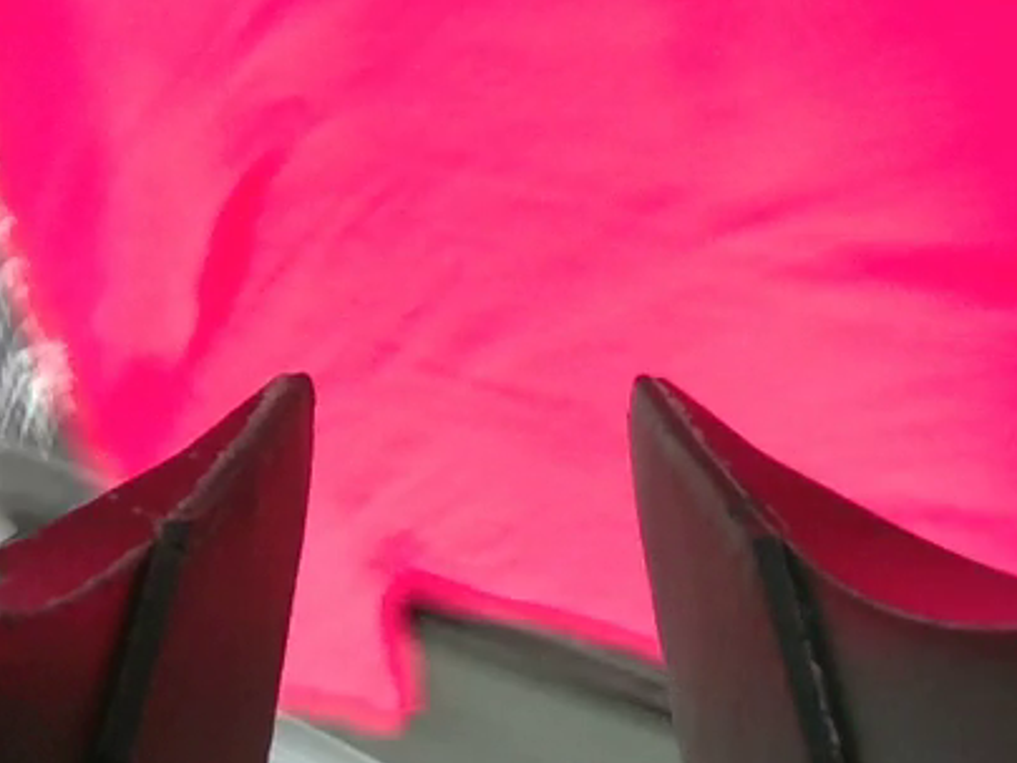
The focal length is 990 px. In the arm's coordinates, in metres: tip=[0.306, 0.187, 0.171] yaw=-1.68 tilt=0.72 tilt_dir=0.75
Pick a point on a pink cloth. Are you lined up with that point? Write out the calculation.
Pink cloth: at (859, 129)
Going straight down, the gripper lands at: (791, 138)
Gap right in the picture ≈ 0.017 m
Gap up in the picture ≈ 0.006 m
Picture right, in the arm's axes = (cos(yaw), sin(yaw)) = (cos(-1.68), sin(-1.68)) = (-0.109, -0.994)
Picture up, in the arm's axes = (-sin(yaw), cos(yaw)) = (0.994, -0.109)
Move = gap right × picture right + gap up × picture up = 0.017 × (-0.109, -0.994) + 0.006 × (0.994, -0.109) = (0.004, -0.018) m
New position = tip + move = (0.306, 0.187) + (0.004, -0.018) = (0.310, 0.169) m
Length of the move = √(0.004² + (-0.018)²) = 0.018 m
Lined up (within 0.02 m)? 0.018 < 0.02, so yes
